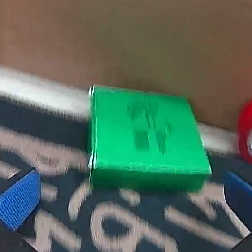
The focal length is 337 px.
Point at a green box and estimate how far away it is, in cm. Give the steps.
Location: (145, 139)
Opposite edges: (87, 136), (201, 141)
Size in pixels = √((201 − 87)² + (141 − 136)²) = 114 px
Real size ≈ 6.1 cm
Distance = focal length × real size / size in pixels = 337 × 6.1 / 114 = 18.0 cm
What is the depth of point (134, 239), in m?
0.146
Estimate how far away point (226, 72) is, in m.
0.188
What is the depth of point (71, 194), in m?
0.156
